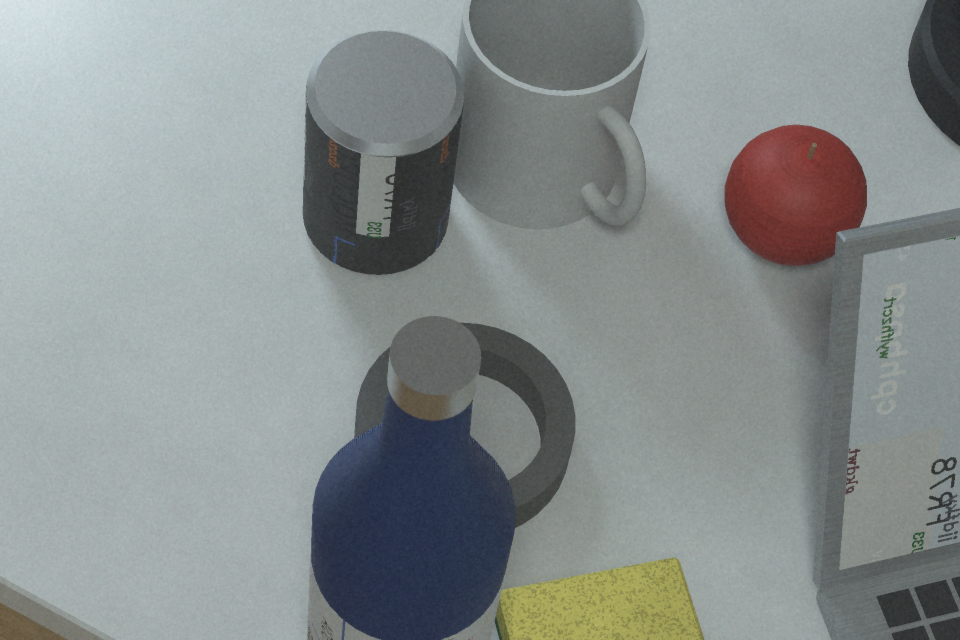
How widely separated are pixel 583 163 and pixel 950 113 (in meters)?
0.216

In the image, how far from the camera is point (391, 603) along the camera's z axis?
30.38 inches

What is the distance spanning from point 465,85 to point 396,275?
0.104 metres

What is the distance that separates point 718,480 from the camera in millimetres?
1021

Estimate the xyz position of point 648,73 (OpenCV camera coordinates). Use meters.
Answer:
(0.091, -0.133, 1.147)

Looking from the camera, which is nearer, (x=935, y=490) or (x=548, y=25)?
(x=935, y=490)

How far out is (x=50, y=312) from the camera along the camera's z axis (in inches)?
40.84

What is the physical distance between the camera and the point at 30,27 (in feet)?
3.699

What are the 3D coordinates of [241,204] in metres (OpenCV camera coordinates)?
(-0.121, -0.059, 1.080)

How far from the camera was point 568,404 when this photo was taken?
100.8 cm

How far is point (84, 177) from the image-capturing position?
1.080 metres

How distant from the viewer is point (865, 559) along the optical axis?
0.979m

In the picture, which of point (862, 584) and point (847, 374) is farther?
point (862, 584)

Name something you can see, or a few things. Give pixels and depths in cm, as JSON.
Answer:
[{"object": "mug", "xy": [544, 132], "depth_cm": 101.7}]

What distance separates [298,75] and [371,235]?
0.138m

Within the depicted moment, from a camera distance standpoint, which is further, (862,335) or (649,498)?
(649,498)

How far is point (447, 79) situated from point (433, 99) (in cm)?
1.4

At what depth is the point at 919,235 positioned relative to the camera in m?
0.884
